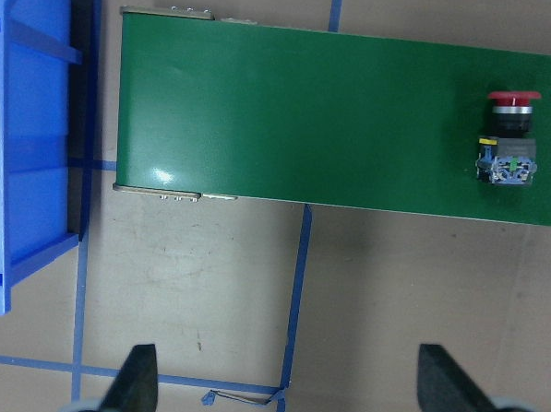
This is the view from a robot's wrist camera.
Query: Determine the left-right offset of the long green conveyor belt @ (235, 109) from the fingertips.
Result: Left by 3.4 cm.
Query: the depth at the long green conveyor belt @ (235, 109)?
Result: 38.0 cm.
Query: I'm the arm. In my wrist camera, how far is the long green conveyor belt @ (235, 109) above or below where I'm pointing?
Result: Up by 11.2 cm.
